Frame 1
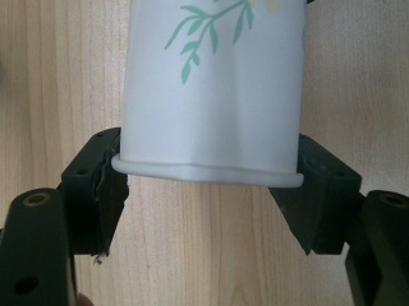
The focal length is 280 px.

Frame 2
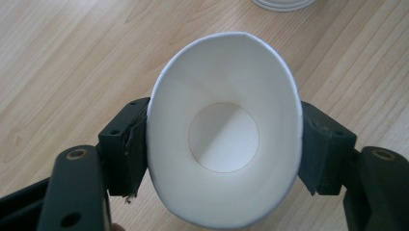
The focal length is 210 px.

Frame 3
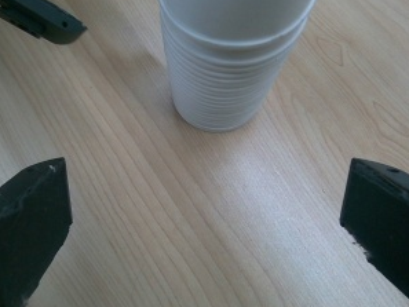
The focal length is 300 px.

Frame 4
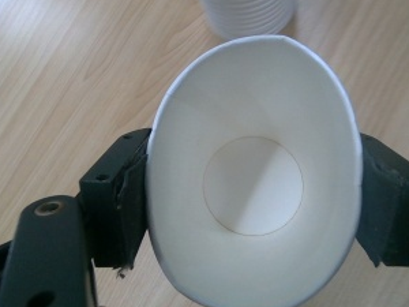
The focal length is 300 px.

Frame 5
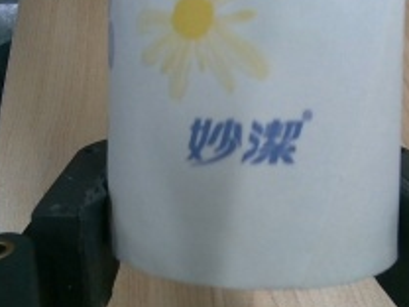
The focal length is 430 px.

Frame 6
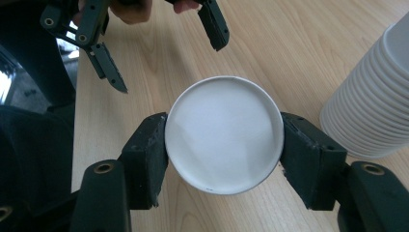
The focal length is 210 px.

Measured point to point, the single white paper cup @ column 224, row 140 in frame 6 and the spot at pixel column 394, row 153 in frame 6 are 8.1 inches apart.
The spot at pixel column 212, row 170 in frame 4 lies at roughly 5.8 inches from the camera.
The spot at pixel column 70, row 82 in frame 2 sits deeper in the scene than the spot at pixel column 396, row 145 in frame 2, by 2.4 inches.
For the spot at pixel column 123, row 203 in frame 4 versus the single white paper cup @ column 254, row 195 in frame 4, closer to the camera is the spot at pixel column 123, row 203 in frame 4.
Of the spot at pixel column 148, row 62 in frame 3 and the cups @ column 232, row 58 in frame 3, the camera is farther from the spot at pixel column 148, row 62 in frame 3.
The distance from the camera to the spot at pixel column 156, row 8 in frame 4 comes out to 10.2 inches.
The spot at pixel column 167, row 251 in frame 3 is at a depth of 8.2 inches.
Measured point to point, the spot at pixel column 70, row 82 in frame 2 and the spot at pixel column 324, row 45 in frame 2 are 9.0 inches apart.
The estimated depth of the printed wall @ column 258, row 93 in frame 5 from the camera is 2.3 inches.
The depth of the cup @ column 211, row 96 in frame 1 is 2.7 inches.
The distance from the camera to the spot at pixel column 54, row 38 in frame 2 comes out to 8.5 inches.
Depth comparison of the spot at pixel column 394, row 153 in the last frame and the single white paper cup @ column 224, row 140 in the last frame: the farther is the spot at pixel column 394, row 153 in the last frame.
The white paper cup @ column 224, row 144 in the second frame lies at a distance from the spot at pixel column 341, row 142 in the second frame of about 3.2 inches.
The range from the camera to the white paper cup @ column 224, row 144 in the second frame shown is 5.6 inches.
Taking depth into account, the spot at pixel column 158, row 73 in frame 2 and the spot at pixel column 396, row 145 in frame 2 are 7.3 inches apart.
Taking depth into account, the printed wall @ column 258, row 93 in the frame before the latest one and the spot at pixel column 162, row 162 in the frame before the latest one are 0.7 inches apart.
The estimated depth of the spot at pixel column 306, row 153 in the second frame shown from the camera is 3.3 inches.
